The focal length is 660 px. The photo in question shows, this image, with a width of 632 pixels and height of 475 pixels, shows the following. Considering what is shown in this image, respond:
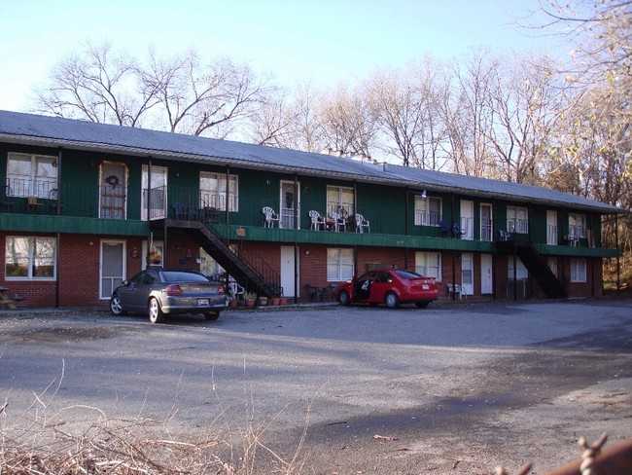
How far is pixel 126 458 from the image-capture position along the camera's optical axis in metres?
2.84

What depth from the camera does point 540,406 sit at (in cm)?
834

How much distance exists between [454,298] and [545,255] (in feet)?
26.4

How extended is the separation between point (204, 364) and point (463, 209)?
25486 millimetres

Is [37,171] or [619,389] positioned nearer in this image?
[619,389]

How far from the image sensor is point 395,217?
3162 centimetres

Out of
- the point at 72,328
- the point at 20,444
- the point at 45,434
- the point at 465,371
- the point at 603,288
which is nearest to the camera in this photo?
the point at 20,444

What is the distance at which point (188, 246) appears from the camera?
25219mm

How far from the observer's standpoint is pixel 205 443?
331 cm

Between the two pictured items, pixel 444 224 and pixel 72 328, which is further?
pixel 444 224

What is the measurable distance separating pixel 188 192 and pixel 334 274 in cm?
780

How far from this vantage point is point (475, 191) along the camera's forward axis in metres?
31.9

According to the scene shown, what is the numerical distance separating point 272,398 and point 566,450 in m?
3.77

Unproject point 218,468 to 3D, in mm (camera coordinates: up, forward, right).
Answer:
(-1264, 3635, -535)

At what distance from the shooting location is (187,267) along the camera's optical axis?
25172 millimetres

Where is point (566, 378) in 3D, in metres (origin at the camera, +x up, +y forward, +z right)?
(-2.20, 10.40, 3.92)

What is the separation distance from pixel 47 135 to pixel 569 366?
679 inches

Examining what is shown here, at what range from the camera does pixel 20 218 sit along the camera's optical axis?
20422 mm

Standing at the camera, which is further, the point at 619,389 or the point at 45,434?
the point at 619,389

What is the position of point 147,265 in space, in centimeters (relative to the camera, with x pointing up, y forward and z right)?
(-95, 2269, -576)

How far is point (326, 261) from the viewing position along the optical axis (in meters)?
29.1

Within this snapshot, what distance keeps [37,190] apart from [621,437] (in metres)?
20.6

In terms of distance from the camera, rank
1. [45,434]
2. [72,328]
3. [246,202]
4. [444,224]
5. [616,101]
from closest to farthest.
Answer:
[45,434], [616,101], [72,328], [246,202], [444,224]
